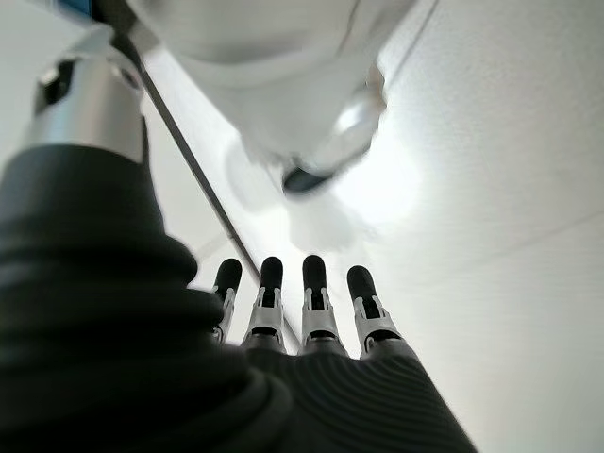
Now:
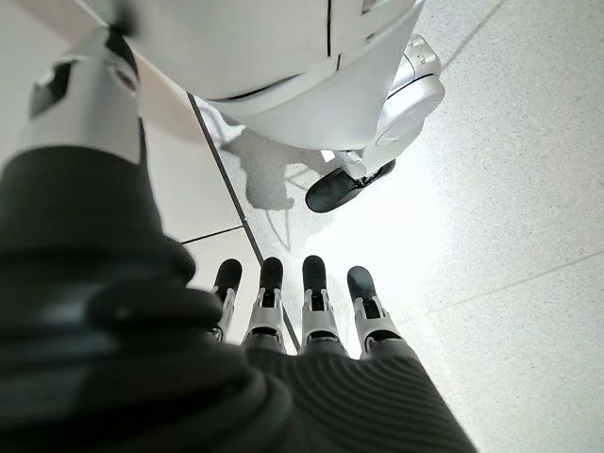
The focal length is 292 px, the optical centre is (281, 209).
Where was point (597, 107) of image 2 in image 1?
[558, 97]
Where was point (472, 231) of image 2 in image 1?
[434, 221]
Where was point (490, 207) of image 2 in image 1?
[451, 198]
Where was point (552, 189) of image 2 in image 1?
[509, 179]
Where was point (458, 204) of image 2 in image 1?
[422, 197]
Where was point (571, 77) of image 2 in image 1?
[534, 68]
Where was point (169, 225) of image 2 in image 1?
hidden
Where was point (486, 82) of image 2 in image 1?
[451, 76]
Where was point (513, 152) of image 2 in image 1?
[474, 146]
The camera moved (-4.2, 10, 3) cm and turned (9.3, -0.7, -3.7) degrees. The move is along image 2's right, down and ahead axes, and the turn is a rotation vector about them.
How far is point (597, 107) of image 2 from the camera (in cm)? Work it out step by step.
In image 1: (558, 97)
Lens distortion: too large to triangulate
Depth by eye ≈ 52.1 cm
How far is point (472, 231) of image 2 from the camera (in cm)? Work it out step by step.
In image 1: (434, 221)
Lens distortion: small
Without the rotation = (434, 221) rotated by (-9.3, 0.7, 3.7) degrees = (439, 280)
Disparity in y = 280 - 231 = 49 px
Pixels from centre = 280 - 209 = 71 px
Depth = (focal length · move down - pixels from centre · move ahead) / disparity = (292 · 10 - 71 · 3) / 49 = (2920 - 213) / 49 = 2707 / 49 = 55.2 cm
